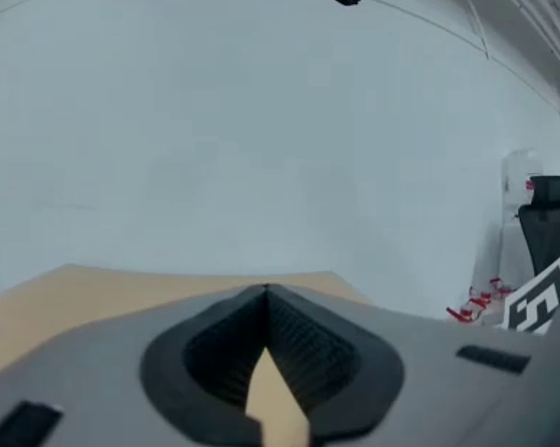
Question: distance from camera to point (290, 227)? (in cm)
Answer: 71.2 cm.

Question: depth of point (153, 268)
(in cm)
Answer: 63.5 cm.

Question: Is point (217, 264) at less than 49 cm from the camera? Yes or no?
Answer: No.

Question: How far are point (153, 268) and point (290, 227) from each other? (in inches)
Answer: 18.1 in.

